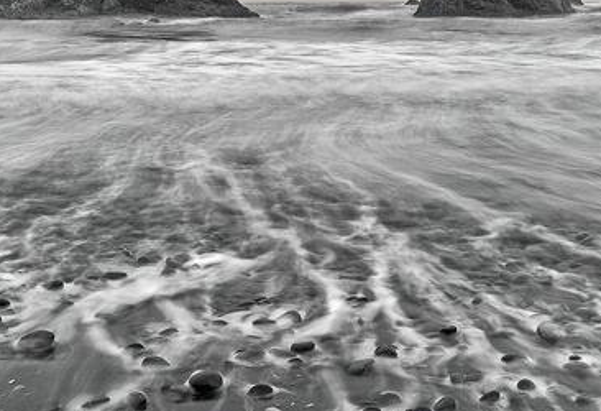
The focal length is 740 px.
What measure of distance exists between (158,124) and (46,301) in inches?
284

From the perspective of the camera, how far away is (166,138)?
33.1 feet

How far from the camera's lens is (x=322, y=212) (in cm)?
646

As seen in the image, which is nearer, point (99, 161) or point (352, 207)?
point (352, 207)

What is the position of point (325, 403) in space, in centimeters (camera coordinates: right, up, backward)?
(11, -88, -334)

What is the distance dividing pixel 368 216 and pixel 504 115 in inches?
278

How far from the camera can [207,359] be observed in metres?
3.73

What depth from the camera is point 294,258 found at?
5210 millimetres

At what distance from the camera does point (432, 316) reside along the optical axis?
167 inches

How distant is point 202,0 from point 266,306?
76.6 m

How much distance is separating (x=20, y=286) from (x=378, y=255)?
7.83ft

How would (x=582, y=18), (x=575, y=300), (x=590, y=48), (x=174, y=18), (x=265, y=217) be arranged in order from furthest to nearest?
(x=174, y=18)
(x=582, y=18)
(x=590, y=48)
(x=265, y=217)
(x=575, y=300)

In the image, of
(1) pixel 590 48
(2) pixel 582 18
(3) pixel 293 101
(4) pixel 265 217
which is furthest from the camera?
(2) pixel 582 18

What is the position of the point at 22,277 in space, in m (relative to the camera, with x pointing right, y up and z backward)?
(-1.78, -0.45, -4.75)

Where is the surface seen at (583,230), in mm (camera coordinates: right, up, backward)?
(2240, -199, -5848)

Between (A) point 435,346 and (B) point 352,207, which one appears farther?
(B) point 352,207

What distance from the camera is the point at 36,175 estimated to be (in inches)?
304

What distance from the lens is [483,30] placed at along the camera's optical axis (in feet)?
142

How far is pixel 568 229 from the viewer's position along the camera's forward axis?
5895 millimetres

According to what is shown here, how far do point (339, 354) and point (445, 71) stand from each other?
17.4 meters

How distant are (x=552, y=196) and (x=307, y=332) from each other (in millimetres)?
3860

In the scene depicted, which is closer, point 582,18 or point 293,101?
point 293,101

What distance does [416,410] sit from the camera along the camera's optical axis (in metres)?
3.24
